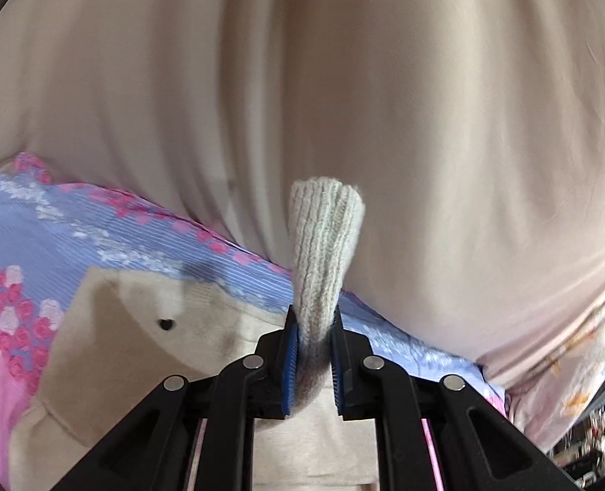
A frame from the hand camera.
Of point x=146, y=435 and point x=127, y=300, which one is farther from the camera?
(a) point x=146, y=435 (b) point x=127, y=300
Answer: b
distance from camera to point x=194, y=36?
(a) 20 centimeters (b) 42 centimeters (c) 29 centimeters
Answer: a
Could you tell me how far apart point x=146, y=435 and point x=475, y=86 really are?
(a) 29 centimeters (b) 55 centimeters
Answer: a
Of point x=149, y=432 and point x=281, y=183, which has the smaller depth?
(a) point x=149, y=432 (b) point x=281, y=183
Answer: a
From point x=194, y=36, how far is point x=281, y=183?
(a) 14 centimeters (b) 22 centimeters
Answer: b
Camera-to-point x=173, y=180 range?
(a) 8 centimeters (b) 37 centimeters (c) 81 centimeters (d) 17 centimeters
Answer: b
